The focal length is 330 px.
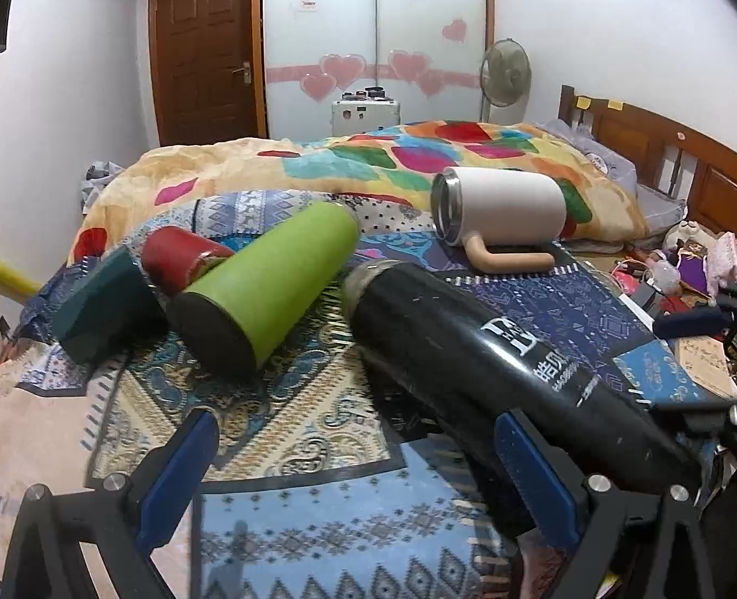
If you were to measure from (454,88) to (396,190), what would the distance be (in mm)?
1859

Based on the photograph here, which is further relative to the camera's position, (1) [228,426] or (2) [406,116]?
(2) [406,116]

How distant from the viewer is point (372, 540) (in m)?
0.115

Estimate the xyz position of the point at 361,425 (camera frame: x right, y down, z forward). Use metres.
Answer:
(-0.003, 0.066, 0.167)

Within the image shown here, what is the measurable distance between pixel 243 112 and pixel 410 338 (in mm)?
2705

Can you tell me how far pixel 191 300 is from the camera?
161 mm

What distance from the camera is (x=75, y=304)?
0.562 feet

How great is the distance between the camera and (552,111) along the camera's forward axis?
1.430 m

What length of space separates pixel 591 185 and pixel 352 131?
1247 millimetres

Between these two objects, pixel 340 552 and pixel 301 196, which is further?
pixel 301 196

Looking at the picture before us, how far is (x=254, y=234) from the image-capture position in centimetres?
48.3

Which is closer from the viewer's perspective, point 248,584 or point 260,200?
point 248,584

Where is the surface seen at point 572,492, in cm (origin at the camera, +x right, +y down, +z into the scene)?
(5.2, 4.7, 6.1)

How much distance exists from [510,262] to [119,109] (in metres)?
2.531

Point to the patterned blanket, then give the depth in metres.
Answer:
(302, 537), 0.115 metres

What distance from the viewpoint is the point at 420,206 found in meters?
0.586

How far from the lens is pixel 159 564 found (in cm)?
9.2

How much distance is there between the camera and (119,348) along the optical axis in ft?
0.668
